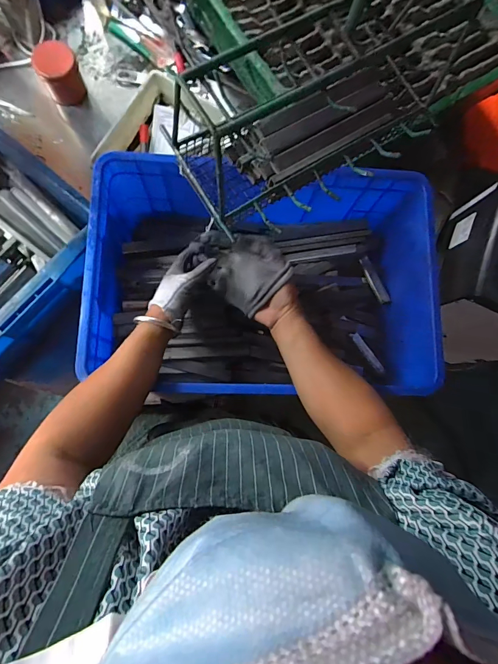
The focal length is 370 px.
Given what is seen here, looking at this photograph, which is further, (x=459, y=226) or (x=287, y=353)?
(x=459, y=226)

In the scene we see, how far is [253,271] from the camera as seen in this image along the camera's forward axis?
1.745 feet

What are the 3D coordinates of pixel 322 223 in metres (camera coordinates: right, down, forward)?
(0.137, -0.200, 0.685)

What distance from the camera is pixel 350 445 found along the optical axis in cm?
43.3

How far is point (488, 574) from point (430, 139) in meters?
0.829

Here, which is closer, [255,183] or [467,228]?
[255,183]

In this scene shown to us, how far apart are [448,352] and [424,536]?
37.13 inches

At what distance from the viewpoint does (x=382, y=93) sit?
46.2cm

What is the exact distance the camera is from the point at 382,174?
0.578 meters

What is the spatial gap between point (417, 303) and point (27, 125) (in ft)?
2.707

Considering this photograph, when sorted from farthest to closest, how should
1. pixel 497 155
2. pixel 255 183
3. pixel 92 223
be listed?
pixel 497 155
pixel 92 223
pixel 255 183

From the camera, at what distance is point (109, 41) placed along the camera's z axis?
79.1 centimetres

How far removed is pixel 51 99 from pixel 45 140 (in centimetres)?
7.6

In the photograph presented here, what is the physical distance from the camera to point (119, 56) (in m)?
0.790

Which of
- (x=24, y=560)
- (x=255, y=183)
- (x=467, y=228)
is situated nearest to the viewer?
(x=24, y=560)

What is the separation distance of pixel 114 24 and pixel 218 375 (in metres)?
0.783

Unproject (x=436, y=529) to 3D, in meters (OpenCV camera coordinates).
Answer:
(0.123, 0.129, 0.243)

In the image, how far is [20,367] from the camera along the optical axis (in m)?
0.681

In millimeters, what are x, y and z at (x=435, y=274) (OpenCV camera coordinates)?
(274, -84, 543)

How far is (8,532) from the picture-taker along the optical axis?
25.0 cm

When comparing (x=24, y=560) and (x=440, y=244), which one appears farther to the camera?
(x=440, y=244)

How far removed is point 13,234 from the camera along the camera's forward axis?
635mm

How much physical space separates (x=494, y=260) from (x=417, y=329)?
0.610 feet
